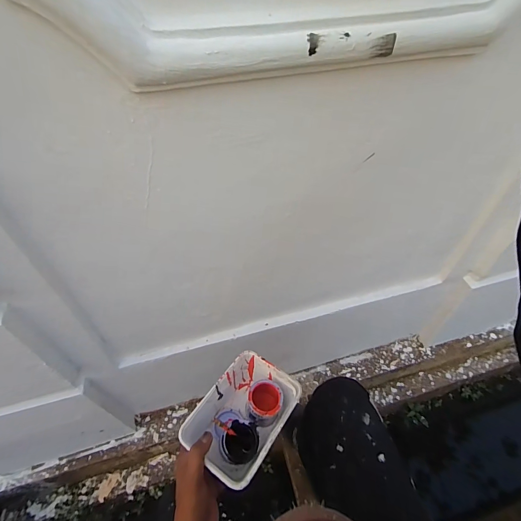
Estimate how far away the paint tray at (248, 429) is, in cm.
51.0
